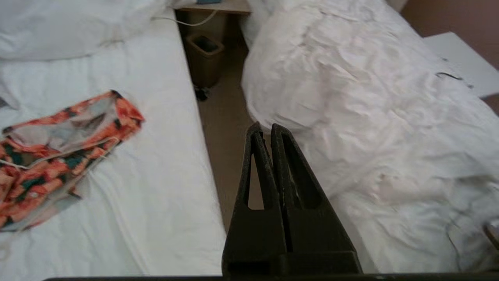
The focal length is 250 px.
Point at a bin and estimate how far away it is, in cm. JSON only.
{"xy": [205, 48], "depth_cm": 159.2}
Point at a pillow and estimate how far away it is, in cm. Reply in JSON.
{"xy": [52, 29], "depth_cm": 83.0}
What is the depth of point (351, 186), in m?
0.82
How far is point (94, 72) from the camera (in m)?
0.90
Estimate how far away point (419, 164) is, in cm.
85.0
